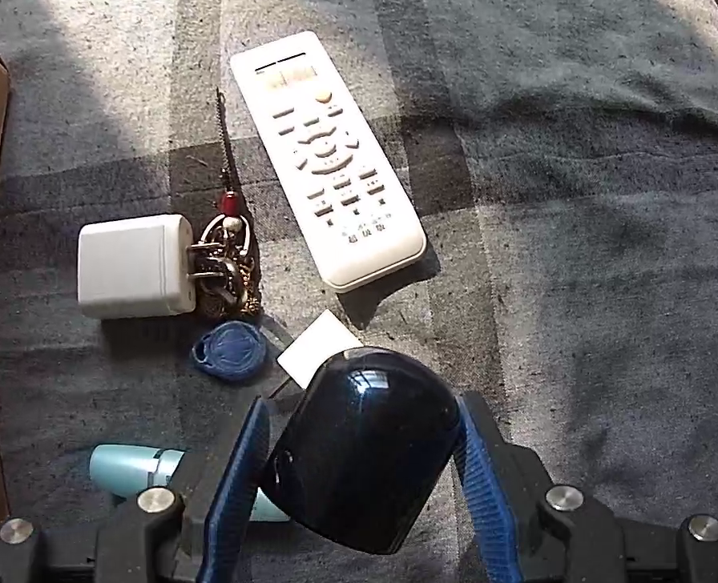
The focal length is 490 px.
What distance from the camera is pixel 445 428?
10.0cm

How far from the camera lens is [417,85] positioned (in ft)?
0.76

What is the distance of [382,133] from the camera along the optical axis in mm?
226

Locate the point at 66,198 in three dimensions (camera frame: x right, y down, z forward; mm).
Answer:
(-150, -47, 219)

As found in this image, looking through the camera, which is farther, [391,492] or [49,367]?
[49,367]

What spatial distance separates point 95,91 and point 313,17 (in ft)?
0.42

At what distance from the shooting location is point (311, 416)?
0.10 metres

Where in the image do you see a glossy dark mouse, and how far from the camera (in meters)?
(367,456), 0.096 meters

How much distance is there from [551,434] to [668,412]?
6.1cm

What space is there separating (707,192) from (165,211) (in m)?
0.28

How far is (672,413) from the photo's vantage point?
0.628 feet

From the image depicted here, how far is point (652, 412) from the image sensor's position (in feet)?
0.64

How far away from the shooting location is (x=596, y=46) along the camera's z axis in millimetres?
238

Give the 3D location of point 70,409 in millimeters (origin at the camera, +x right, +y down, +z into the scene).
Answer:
(-134, 56, 197)

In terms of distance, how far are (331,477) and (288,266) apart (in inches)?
5.25

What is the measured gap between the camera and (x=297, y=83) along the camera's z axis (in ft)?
0.73

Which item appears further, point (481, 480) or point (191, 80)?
point (191, 80)

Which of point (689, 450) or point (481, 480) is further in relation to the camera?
point (689, 450)
